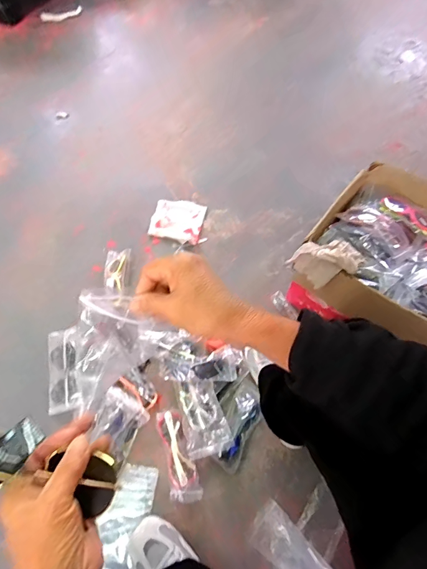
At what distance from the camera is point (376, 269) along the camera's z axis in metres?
0.700

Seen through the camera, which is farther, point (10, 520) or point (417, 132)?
point (417, 132)

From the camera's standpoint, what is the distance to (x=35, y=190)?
1111 millimetres

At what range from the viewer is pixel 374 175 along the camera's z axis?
0.812 metres

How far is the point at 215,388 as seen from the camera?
0.790 metres

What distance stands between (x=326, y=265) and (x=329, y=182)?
576mm

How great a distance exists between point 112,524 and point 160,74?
154.6 cm

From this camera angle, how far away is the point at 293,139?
115.4 centimetres

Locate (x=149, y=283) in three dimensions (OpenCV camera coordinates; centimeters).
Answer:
(-6.1, -0.1, 34.0)

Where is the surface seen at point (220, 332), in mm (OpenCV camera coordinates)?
(6, 42, 306)

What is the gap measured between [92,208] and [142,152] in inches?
10.55

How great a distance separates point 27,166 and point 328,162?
0.970 m

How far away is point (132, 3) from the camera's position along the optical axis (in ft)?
5.582

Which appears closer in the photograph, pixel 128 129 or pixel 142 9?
pixel 128 129

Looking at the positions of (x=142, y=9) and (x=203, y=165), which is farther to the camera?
(x=142, y=9)

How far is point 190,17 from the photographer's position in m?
1.616

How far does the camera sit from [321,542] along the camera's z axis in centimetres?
65.1

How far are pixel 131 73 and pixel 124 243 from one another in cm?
84.6

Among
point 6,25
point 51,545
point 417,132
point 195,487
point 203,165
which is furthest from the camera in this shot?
point 6,25

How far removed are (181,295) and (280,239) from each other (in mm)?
756

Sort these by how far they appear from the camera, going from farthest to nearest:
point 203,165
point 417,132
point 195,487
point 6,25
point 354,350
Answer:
point 6,25, point 417,132, point 203,165, point 195,487, point 354,350

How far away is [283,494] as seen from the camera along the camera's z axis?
2.331 feet

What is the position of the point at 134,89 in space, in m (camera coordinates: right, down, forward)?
(-0.300, -0.739, 1.339)
